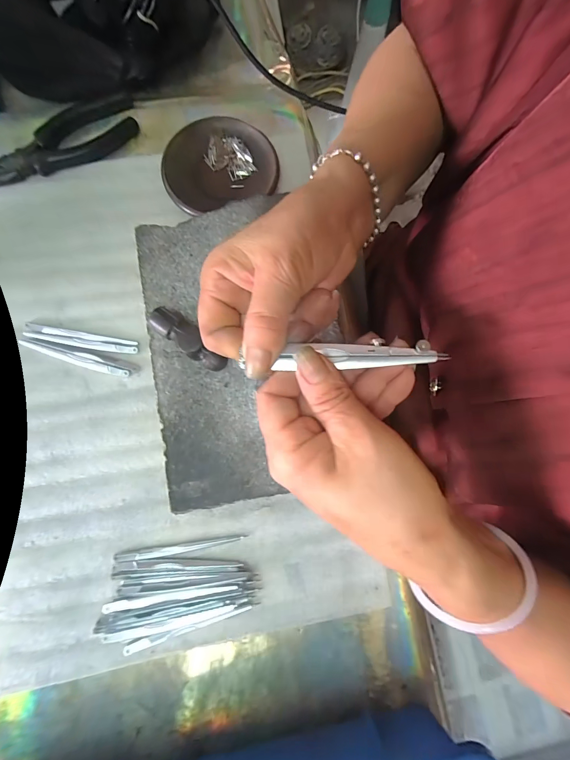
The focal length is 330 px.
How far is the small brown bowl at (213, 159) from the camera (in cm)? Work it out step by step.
Endpoints: (160, 165), (279, 165)
Actual span ~ 12.3 cm
Span in the image = 279 - 160 = 119 px
Distance from the camera = focal length * actual span / span in the image = 330 * 12.3 / 119 = 34.1 cm
